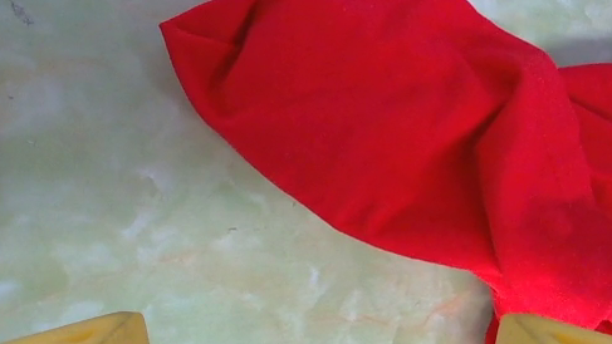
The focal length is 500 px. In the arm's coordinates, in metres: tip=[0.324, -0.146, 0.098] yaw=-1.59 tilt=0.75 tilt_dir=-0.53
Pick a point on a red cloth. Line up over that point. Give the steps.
Red cloth: at (417, 124)
Where the gripper would land: (222, 265)
Offset right in the image ≈ 0.060 m
Offset up in the image ≈ 0.050 m
Image right, in the arm's axes = (cos(yaw), sin(yaw)) = (cos(-1.59), sin(-1.59)) = (-0.019, -1.000)
Image up, in the arm's axes = (-sin(yaw), cos(yaw)) = (1.000, -0.019)
Move = offset right × image right + offset up × image up = 0.060 × (-0.019, -1.000) + 0.050 × (1.000, -0.019) = (0.049, -0.061) m
Goal = tip + move = (0.324, -0.146) + (0.049, -0.061) = (0.373, -0.207) m
Distance to move = √(0.049² + (-0.061)²) = 0.078 m
Lined up before the move (within 0.02 m)? 0.078 ≥ 0.02, so no
